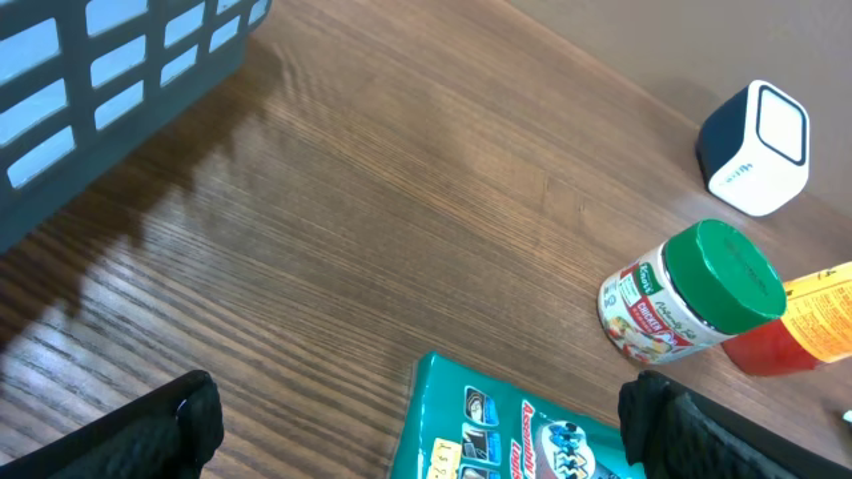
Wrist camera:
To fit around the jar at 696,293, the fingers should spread 62 millimeters.
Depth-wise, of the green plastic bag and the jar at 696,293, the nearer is the green plastic bag.
